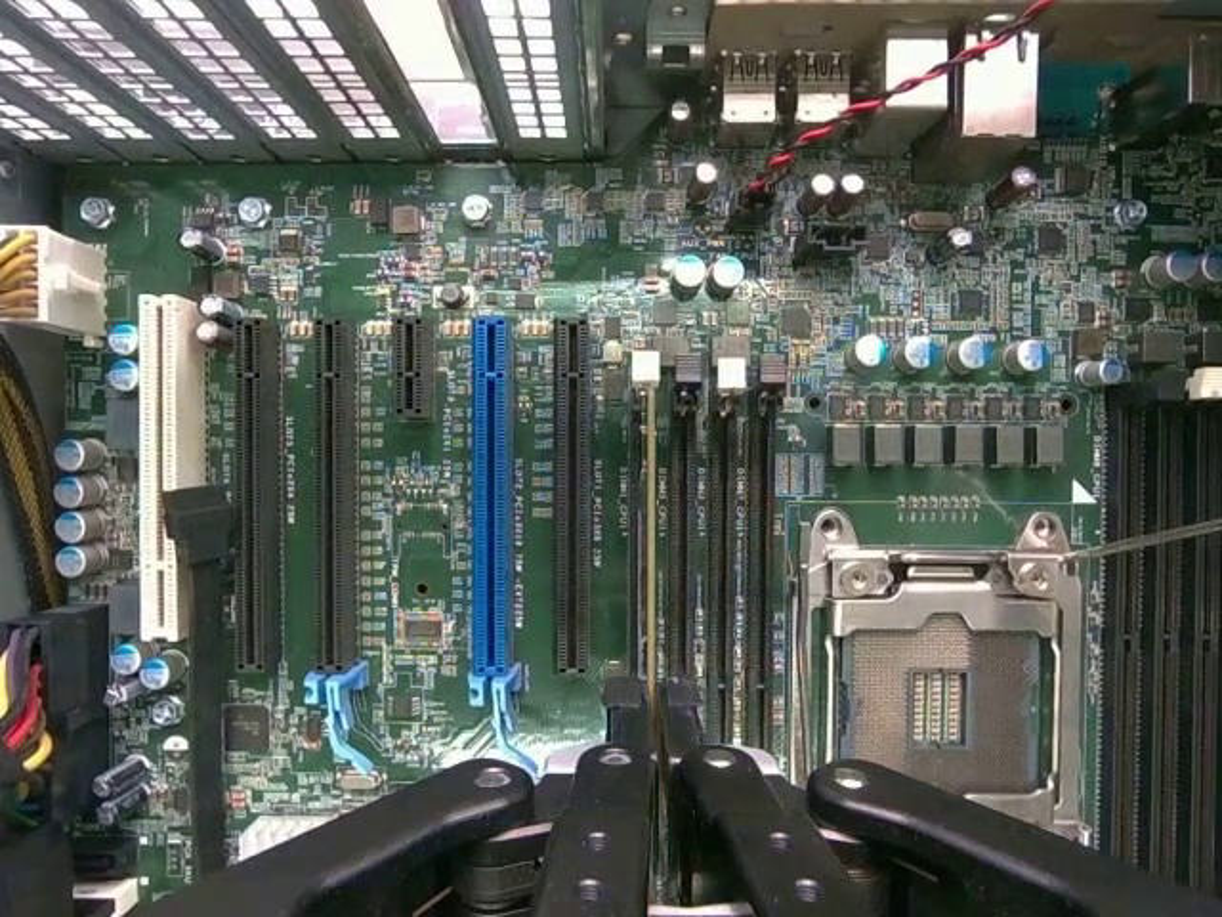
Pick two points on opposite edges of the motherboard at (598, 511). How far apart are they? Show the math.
True span ≈ 26.5 cm
Endpoints: (105, 531), (1105, 492)
Span in the image = √((1105 − 105)² + (531 − 492)²) = 1001 px
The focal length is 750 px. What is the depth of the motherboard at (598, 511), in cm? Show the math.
Distance = focal length × true span / span in the image = 750 × 26.5 / 1001 = 19.9 cm
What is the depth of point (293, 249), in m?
0.197
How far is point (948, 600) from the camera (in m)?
0.191
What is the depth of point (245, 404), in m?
0.190
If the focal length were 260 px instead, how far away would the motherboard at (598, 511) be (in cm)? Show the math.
Distance = focal length × true span / span in the image = 260 × 26.5 / 1001 = 6.9 cm
